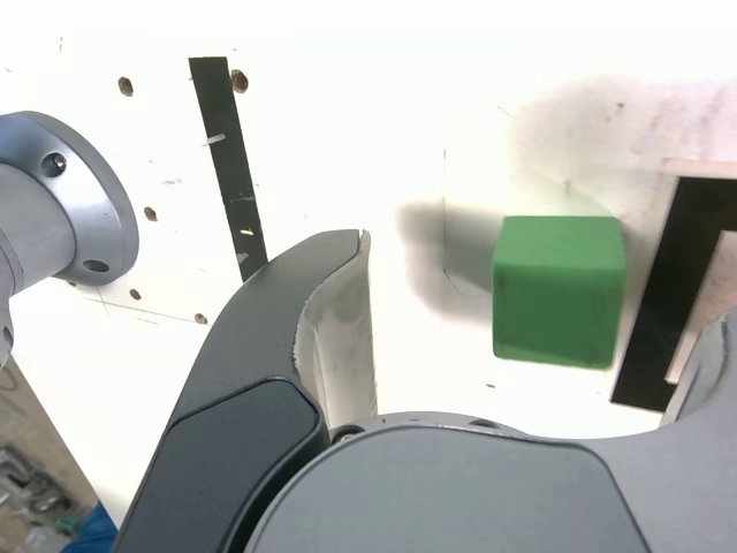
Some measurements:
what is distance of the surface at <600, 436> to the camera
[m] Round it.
From where the picture was taken, the surface at <600, 436> is about 0.22 meters away.
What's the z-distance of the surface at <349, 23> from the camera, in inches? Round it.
From the viewpoint of this photo, the surface at <349, 23> is 6 inches away.
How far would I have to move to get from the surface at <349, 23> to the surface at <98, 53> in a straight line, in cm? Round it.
Taking depth into account, the surface at <349, 23> and the surface at <98, 53> are 13 centimeters apart.
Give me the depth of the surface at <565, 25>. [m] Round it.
In this image, the depth of the surface at <565, 25> is roughly 0.14 meters.
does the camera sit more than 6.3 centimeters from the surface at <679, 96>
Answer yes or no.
Yes
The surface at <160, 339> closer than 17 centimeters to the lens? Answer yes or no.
No
